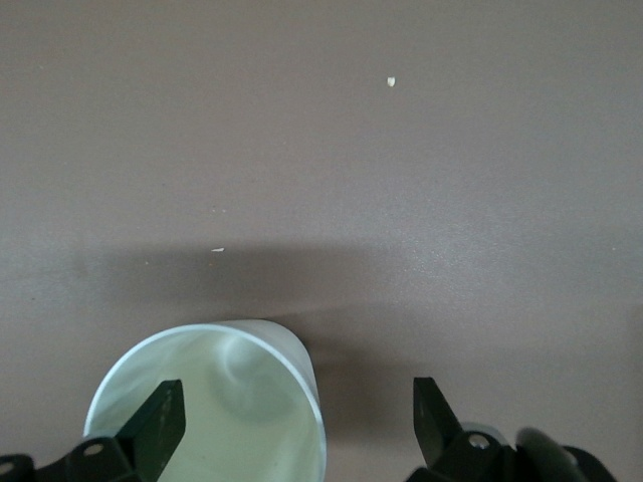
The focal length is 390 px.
Q: Can you tell how far the cup at pixel (232, 393) is from the camera (millimetres)? Leave out the unit.
A: 195
Q: Work out how far point (56, 343) is from the camera's viewpoint. Give it in millimetres. Leave out the unit.
A: 201
Q: depth from camera for point (158, 54)
Give it in millimetres. Leave out the unit.
A: 208
Q: Tell me how far into the scene point (561, 18) sits, measured from the camera. Give it in millimetres. Leave out the unit.
A: 199
Q: Along the viewing direction, how far away is point (413, 341) (millimetres)? Leave out the unit.
A: 193
Q: From the camera, how far is point (413, 227) (millimetres)? Leave out the unit.
A: 197
